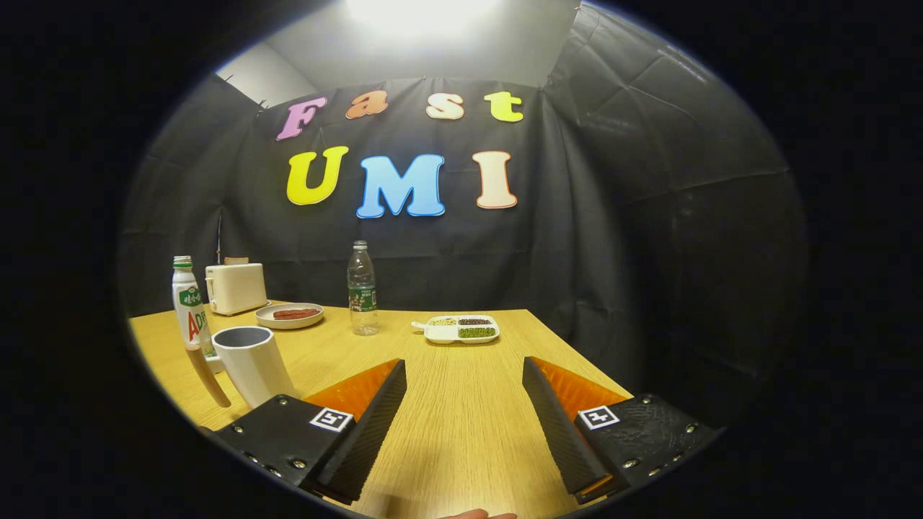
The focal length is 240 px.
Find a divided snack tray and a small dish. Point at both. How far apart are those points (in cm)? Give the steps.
Divided snack tray: at (443, 334), depth ≈ 44.3 cm
Small dish: at (267, 318), depth ≈ 44.3 cm
Gap across the image ≈ 48.0 cm
Depth gap = 44.3 − 44.3 = 0.0 cm
Distance = √(gap across the image² + depth gap²) = √(48.0² + 0.0²) = 48.0 cm
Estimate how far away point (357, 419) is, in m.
0.070
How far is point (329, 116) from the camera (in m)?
0.782
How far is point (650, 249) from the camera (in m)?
0.484
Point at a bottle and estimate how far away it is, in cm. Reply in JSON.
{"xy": [360, 272], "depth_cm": 47.1}
